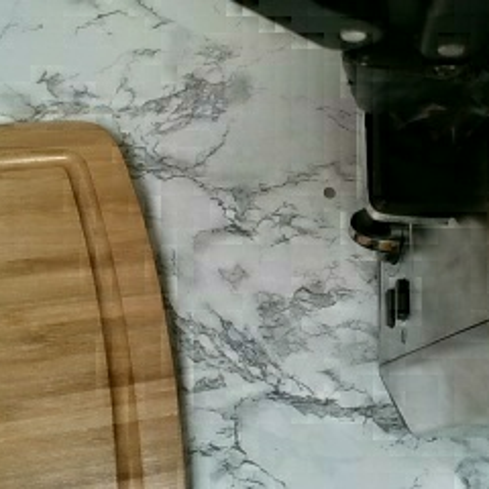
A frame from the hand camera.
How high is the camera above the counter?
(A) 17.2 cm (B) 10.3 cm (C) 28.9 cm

C

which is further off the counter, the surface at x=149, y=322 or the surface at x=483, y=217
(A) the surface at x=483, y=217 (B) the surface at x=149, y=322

A

